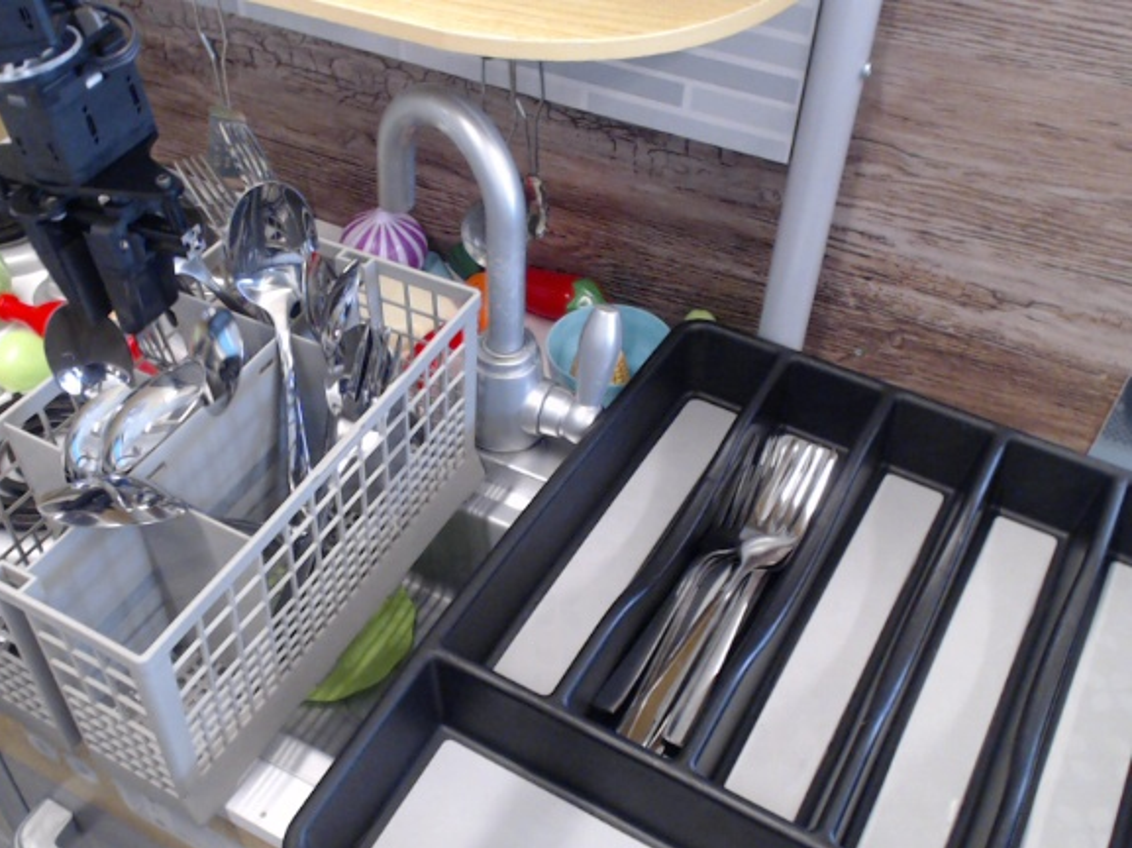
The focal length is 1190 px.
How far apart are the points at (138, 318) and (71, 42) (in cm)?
10.5
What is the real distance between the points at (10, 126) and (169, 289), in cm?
8.5
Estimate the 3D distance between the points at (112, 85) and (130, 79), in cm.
0.9
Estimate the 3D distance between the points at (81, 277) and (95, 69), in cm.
8.8
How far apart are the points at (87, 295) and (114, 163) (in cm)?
6.5
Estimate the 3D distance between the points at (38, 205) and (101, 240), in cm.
3.6
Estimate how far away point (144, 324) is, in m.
0.47
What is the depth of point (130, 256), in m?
0.45
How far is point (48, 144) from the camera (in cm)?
42.6
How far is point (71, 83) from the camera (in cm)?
42.0
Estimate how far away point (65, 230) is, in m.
0.47
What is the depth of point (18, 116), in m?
0.42
